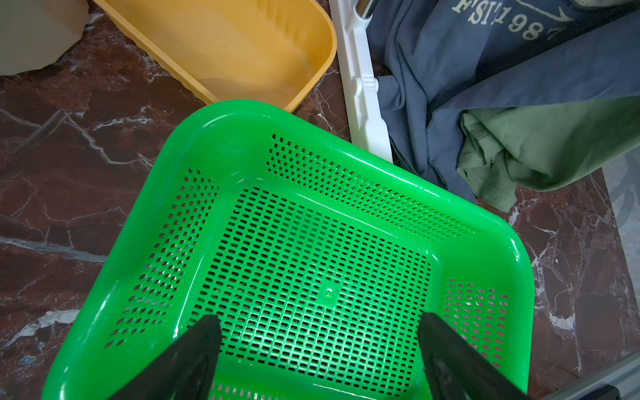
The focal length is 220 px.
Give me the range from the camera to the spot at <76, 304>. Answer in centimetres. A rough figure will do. 21
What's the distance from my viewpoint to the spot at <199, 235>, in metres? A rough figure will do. 0.23
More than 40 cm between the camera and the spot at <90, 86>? No
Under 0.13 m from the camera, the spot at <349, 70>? No
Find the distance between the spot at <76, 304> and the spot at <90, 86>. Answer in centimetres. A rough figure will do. 21
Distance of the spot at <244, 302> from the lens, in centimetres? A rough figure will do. 24
